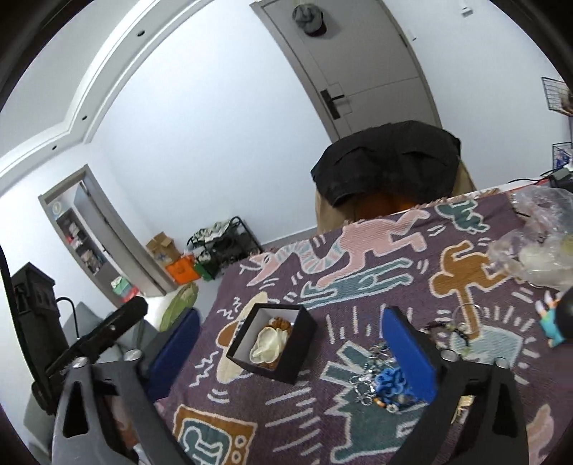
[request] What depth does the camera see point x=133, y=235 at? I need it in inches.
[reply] 90.0 in
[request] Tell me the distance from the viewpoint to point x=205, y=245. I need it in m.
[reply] 2.039 m
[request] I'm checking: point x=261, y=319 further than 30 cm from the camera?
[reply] Yes
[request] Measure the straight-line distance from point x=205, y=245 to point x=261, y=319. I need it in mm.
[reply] 1828 mm
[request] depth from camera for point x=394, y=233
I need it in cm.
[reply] 43.3 cm
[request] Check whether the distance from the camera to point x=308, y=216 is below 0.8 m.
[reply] No
